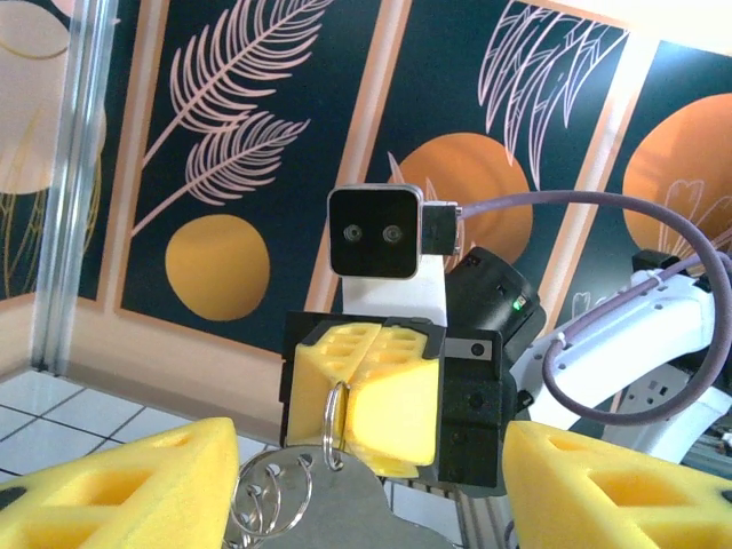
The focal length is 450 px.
Would the flat metal tag @ x=344, y=508 remain out ahead of the end effector after it moves 0.02 m forward?
A: Yes
B: No
B
in the cam frame, jaws up or down toward the flat metal tag @ x=344, y=508
A: up
B: down
B
How far sideways must you move the gripper to be aligned with the flat metal tag @ x=344, y=508? Answer in metres.
left 0.006 m
